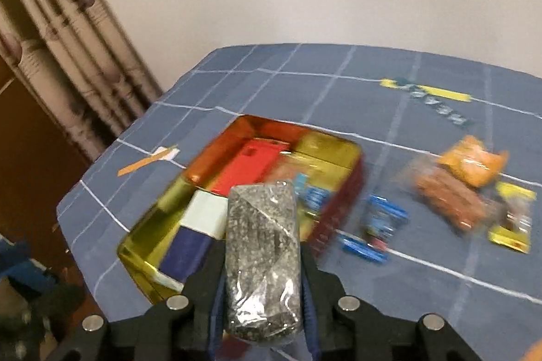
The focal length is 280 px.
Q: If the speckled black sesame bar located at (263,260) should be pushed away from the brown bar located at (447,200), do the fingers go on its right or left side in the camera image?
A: right
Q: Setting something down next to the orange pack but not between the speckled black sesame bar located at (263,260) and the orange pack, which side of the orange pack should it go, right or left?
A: right
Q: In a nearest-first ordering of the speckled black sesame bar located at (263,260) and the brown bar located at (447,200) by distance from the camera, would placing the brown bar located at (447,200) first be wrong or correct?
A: wrong
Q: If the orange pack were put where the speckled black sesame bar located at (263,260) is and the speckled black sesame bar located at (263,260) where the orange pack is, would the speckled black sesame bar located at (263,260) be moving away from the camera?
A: yes
